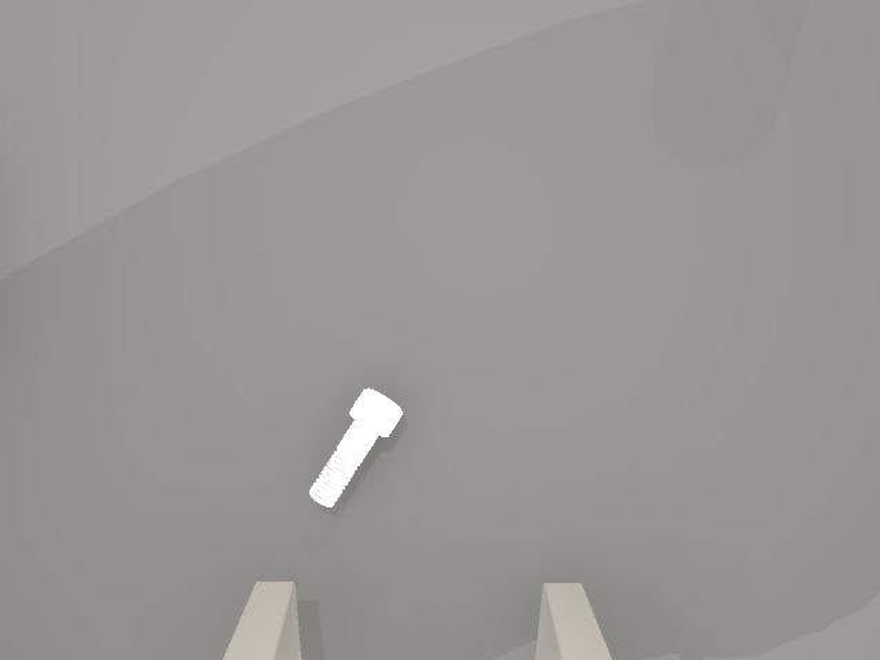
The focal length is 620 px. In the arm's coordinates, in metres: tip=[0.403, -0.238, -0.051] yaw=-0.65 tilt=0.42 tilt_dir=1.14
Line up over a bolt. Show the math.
Bolt: pixel (355, 444)
Spot straight below the gripper: (423, 606)
Offset right in the picture ~ -0.012 m
Offset up in the picture ~ 0.035 m
Picture right, in the arm's axes = (cos(yaw), sin(yaw)) = (cos(-0.65), sin(-0.65)) = (0.796, -0.605)
Picture up, in the arm's axes = (-sin(yaw), cos(yaw)) = (0.605, 0.796)
Move = offset right * picture right + offset up * picture up = -0.012 * (0.796, -0.605) + 0.035 * (0.605, 0.796) = (0.012, 0.035) m
Target = tip + move = (0.403, -0.238) + (0.012, 0.035) = (0.415, -0.203) m
Length of the move = sqrt(0.012**2 + 0.035**2) = 0.037 m
Lined up already (within 0.02 m)? 0.037 >= 0.02, so no
